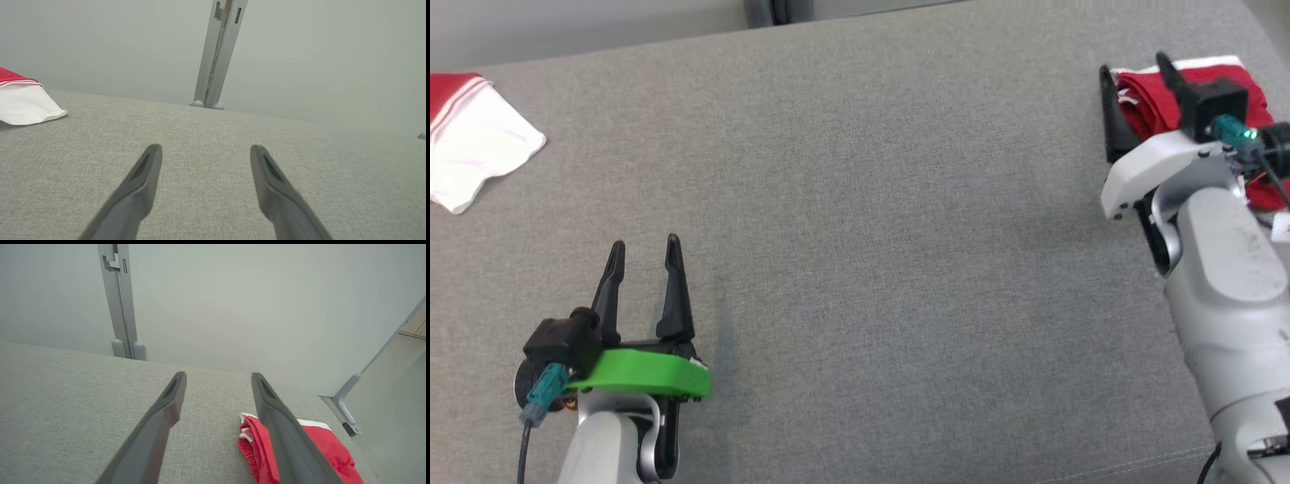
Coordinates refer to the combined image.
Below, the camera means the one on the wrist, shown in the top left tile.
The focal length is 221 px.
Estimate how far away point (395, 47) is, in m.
0.65
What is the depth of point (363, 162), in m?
0.31
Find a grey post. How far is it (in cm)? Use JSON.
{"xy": [222, 42], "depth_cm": 57.7}
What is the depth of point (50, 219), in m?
0.15
